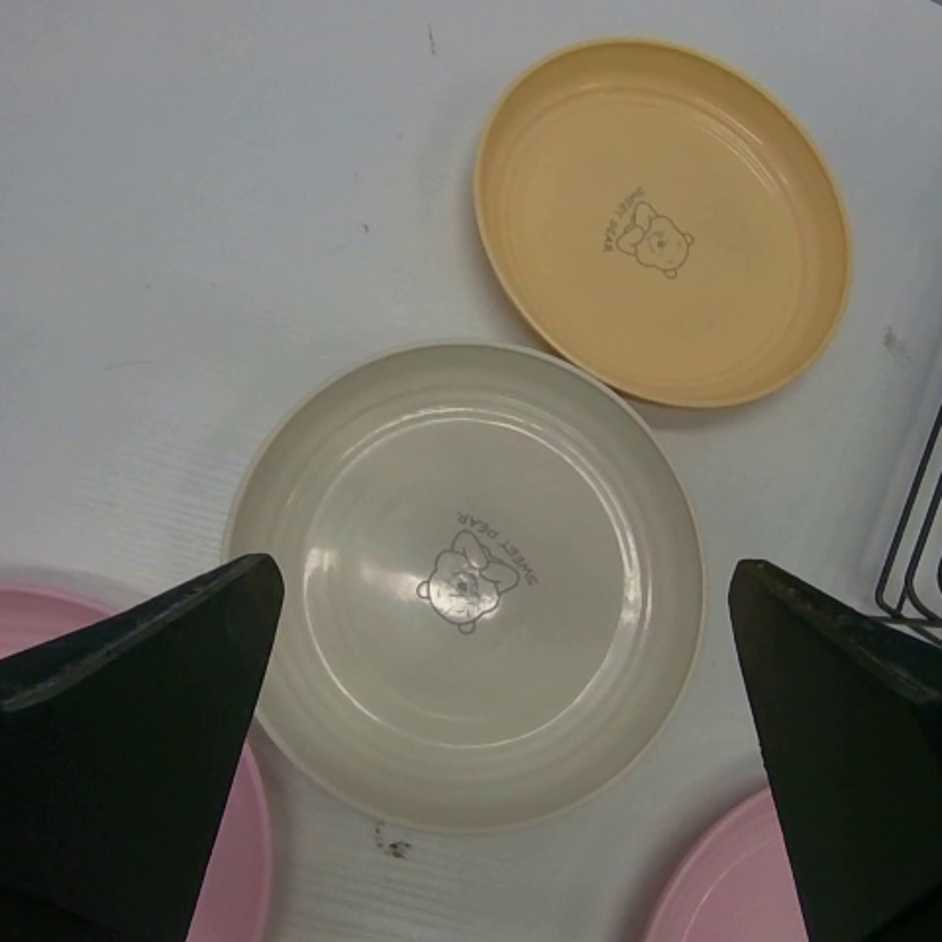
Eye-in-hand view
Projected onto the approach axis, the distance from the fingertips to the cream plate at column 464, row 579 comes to 9.3 cm.
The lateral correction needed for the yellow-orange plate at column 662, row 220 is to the right.
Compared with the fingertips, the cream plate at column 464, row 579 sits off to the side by 2.5 cm to the left.
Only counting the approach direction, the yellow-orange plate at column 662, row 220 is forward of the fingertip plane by 27.4 cm.
